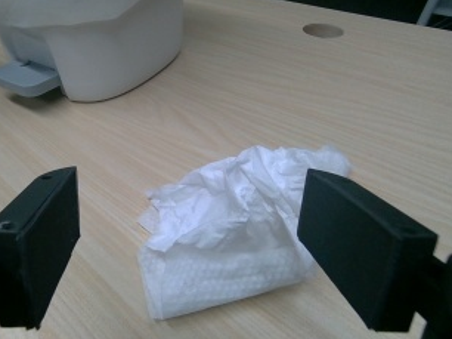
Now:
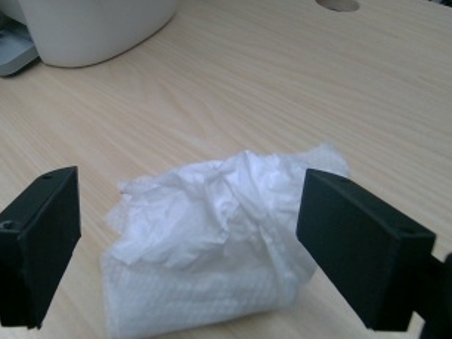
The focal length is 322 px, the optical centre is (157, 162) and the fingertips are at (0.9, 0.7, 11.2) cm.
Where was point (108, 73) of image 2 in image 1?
[126, 104]
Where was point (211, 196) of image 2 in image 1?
[231, 184]
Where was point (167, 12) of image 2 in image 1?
[174, 49]
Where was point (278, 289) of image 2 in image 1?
[298, 263]
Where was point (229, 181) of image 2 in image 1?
[245, 169]
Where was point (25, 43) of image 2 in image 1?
[49, 73]
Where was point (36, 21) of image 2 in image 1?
[62, 60]
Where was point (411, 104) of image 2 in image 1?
[401, 108]
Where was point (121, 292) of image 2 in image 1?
[160, 278]
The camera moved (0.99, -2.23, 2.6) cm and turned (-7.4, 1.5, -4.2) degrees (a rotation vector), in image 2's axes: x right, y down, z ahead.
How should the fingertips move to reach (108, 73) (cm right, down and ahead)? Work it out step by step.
Match in image 1: (126, 104)
Lens distortion: small
With the camera's turn undone = (126, 104) rotated by (7.4, -1.5, 4.2) degrees = (122, 57)
Disparity in y = 57 - 73 = -16 px
Pixels from centre = 57 - 162 = -105 px
Depth = (focal length * move down - pixels from centre * move ahead) / disparity = (322 * (-2.23) - (-105) * 2.6) / (-16) = (-718.06 - (-273)) / (-16) = -445.06 / (-16) = 27.8 cm
Right of the camera = (x - centre x) * depth / focal length = (108 - 157) * 27.8 / 322 = -4.2 cm
Down from the camera = (y - centre y) * depth / focal length = (73 - 162) * 27.8 / 322 = -7.7 cm
Offset = (right, down, depth) - fingertips = (-4.2, -7.7, 27.8) - (0.9, 0.7, 11.2) = (-5.1, -8.4, 16.6) cm
Would closing now pinch that exact spot? no
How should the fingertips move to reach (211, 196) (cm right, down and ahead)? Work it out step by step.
Match in image 1: (231, 184)
Lens distortion: small
With the camera's turn undone = (231, 184) rotated by (7.4, -1.5, 4.2) degrees = (222, 147)
Disparity in y = 147 - 196 = -49 px
Pixels from centre = 147 - 162 = -15 px
Depth = (focal length * move down - pixels from centre * move ahead) / disparity = (322 * (-2.23) - (-15) * 2.6) / (-49) = (-718.06 - (-39)) / (-49) = -679.06 / (-49) = 13.9 cm
Right of the camera = (x - centre x) * depth / focal length = (211 - 157) * 13.9 / 322 = 2.3 cm
Down from the camera = (y - centre y) * depth / focal length = (196 - 162) * 13.9 / 322 = 1.5 cm
Offset = (right, down, depth) - fingertips = (2.3, 1.5, 13.9) - (0.9, 0.7, 11.2) = (1.4, 0.8, 2.7) cm
Would closing now pinch that exact spot? no
